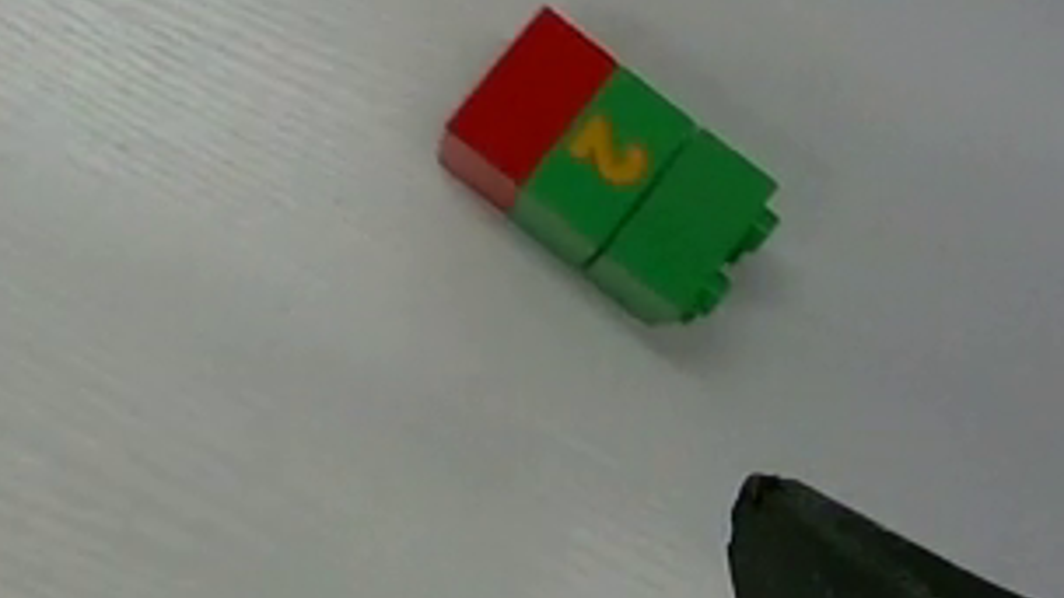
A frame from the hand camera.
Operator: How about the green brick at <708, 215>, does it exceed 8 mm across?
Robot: Yes.
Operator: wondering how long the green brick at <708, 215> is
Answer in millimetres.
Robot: I make the green brick at <708, 215> about 36 mm.
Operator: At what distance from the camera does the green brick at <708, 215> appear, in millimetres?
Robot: Somewhere near 262 mm.
